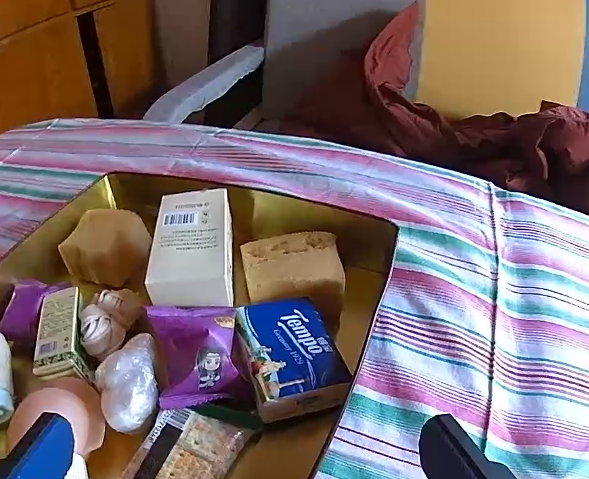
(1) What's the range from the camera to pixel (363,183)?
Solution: 0.423 meters.
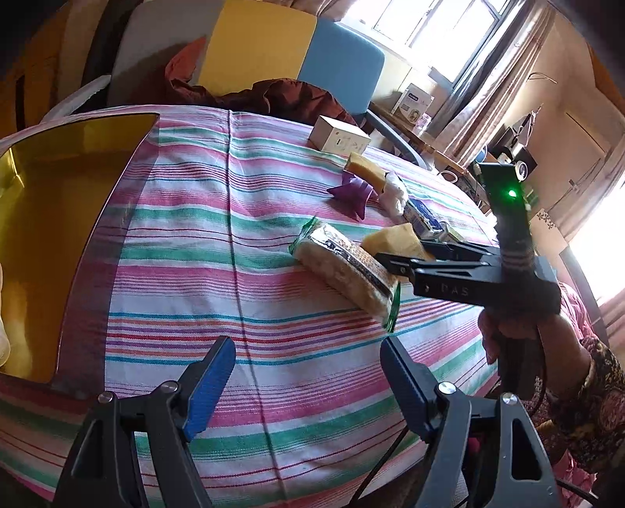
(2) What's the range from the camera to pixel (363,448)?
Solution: 0.132 meters.
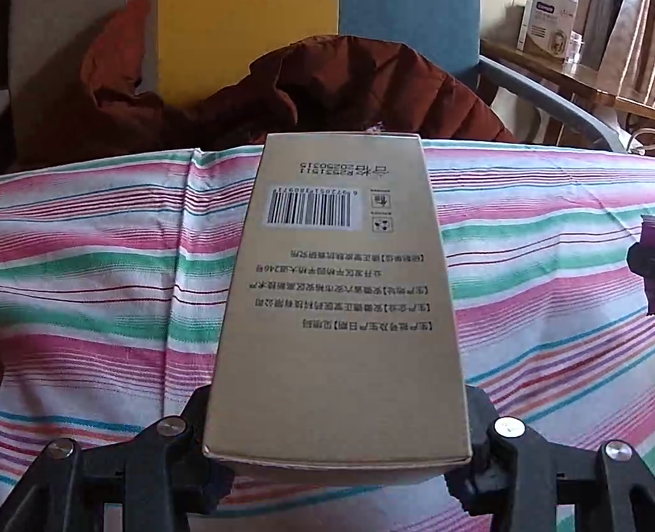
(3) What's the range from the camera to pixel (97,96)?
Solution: 0.461 meters.
